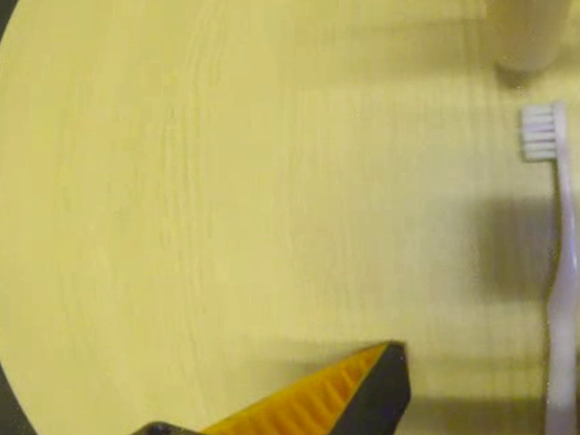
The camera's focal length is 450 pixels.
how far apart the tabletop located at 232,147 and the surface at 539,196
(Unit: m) 0.16m
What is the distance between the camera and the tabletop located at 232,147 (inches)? 9in
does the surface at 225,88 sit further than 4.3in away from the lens Yes
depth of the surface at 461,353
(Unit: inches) 7in
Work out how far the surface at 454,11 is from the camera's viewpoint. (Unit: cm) 18cm
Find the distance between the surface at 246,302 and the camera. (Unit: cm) 22cm
